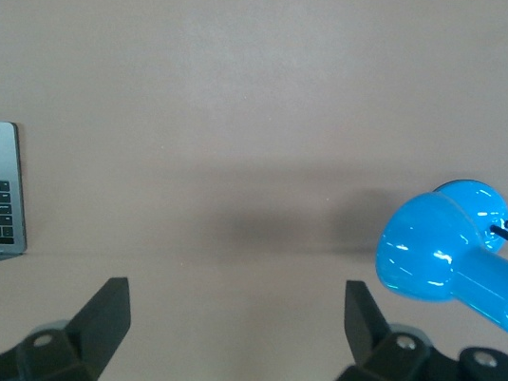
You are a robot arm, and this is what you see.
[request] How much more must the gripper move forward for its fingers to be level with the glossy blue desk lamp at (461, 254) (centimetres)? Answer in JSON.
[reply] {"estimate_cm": 16.4}
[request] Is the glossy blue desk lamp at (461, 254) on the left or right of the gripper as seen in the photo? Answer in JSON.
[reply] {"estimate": "right"}
